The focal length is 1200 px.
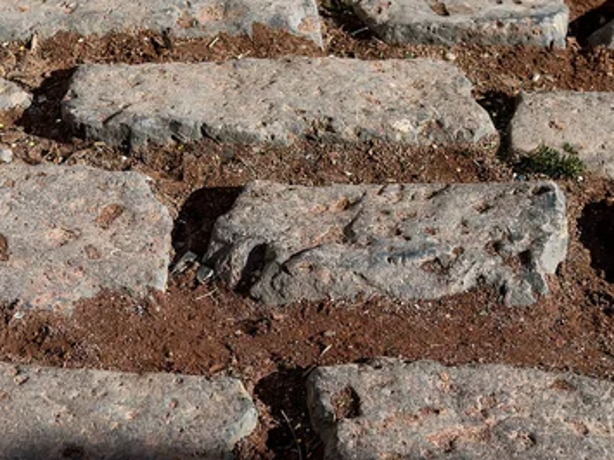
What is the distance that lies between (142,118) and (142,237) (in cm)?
41

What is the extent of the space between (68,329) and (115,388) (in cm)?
22

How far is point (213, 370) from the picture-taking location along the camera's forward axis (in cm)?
246

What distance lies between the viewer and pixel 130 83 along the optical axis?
3097 mm

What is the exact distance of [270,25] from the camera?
3.36m

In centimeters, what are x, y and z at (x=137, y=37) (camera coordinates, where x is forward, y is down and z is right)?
(333, -54, -47)

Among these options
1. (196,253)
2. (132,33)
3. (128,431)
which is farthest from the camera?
(132,33)

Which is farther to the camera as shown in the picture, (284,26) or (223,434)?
(284,26)

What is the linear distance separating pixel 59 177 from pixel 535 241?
43.5 inches

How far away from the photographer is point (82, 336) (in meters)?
2.50

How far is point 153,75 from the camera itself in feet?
10.3

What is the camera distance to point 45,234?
8.72 ft

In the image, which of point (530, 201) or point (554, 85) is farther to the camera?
point (554, 85)

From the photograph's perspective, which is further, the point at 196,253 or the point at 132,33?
the point at 132,33

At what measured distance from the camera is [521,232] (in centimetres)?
268

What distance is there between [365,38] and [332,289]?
108 cm

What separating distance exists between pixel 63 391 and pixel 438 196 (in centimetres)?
98

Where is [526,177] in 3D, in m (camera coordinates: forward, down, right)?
(2.97, -0.13, 0.53)

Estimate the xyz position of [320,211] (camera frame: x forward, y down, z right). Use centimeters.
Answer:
(274, -4, 3)

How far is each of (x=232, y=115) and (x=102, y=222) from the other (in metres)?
0.48

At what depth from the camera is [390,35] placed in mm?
3392

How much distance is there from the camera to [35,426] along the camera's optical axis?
225 centimetres

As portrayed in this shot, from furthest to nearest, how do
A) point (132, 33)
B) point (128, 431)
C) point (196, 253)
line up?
point (132, 33) → point (196, 253) → point (128, 431)
